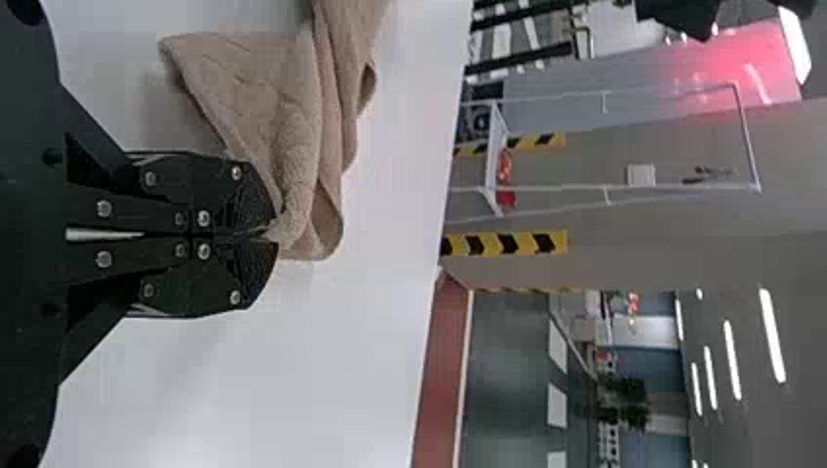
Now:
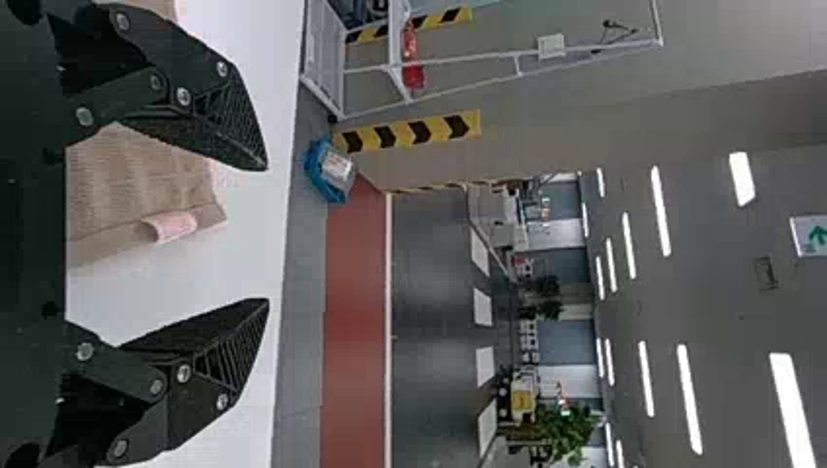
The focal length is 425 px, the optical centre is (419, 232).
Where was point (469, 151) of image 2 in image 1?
[554, 264]
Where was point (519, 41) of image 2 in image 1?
[609, 172]
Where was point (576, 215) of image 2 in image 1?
[668, 313]
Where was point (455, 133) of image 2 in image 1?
[541, 249]
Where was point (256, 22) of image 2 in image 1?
[410, 272]
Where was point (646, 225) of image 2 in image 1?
[753, 340]
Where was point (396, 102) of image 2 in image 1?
[487, 215]
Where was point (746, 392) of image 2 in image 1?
out of view
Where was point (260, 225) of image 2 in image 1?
[398, 425]
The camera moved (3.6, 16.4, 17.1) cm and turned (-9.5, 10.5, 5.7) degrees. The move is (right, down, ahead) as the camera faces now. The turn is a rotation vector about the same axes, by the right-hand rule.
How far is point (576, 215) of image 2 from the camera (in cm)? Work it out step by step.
In image 1: (668, 313)
Lens distortion: small
Corrected for the turn = (668, 313) rotated by (9.5, -10.5, -5.7) degrees = (573, 219)
Disparity in y = 219 - 215 = 4 px, too small to triangulate
Depth ≈ 1353.3 cm
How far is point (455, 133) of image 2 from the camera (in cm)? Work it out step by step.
In image 1: (541, 249)
Lens distortion: small
Corrected for the turn = (541, 249) rotated by (9.5, -10.5, -5.7) degrees = (458, 171)
Disparity in y = 171 - 133 = 38 px
Pixels from centre = 171 - 232 = -61 px
Depth = (focal length × move down - pixels from centre × move ahead) / disparity = (425 × 16.4 - (-61) × 17.1) / 38 = (6970 - (-1043.1)) / 38 = 8013.1 / 38 = 210.9 cm
